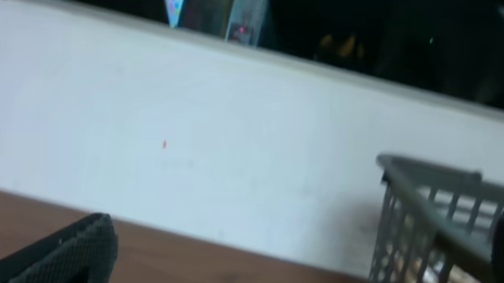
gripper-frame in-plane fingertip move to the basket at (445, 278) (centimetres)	14 to the right, 19 down
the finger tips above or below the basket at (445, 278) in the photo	above
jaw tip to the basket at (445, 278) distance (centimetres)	27
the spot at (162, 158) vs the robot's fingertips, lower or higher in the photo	higher
